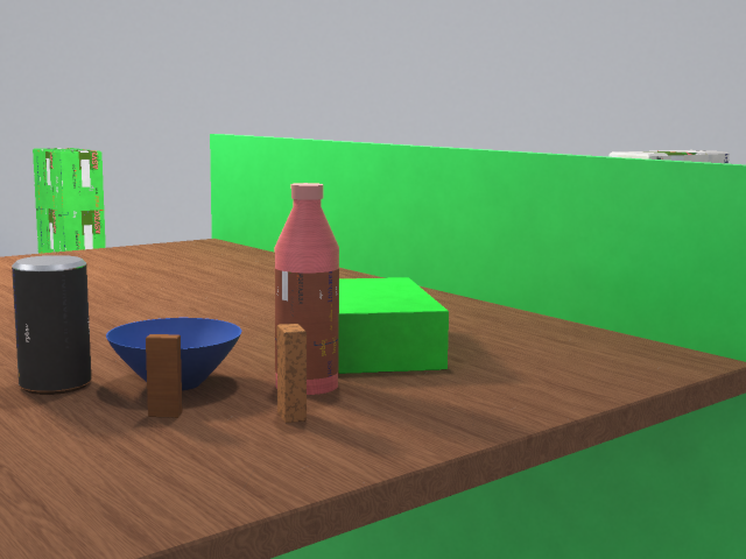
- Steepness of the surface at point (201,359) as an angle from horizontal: 55 deg
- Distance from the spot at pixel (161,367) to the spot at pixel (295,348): 11.7 centimetres
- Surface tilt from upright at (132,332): 30 deg
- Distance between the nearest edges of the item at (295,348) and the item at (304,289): 4.6 centimetres
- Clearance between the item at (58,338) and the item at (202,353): 1.7 centimetres
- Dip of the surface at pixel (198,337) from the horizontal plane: 54 deg
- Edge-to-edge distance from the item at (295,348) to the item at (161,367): 8.3 centimetres
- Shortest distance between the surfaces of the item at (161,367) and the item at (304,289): 10.6 centimetres
